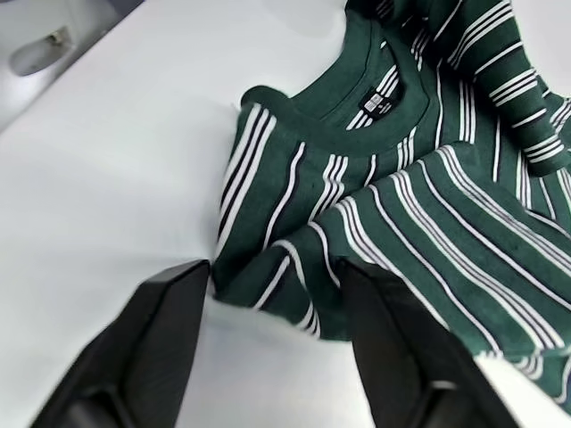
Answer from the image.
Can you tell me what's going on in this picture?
A crumpled green garment with white and dark stripes lies on a white surface, with two black gripper fingers reaching toward it.
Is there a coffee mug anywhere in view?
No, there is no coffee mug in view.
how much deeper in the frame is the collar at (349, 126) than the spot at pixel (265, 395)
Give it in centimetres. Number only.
4.6
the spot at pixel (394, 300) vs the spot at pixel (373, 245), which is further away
spot at pixel (373, 245)
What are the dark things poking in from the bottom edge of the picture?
Black gripper fingers
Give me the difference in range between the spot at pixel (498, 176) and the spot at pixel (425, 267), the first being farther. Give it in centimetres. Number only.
3.7
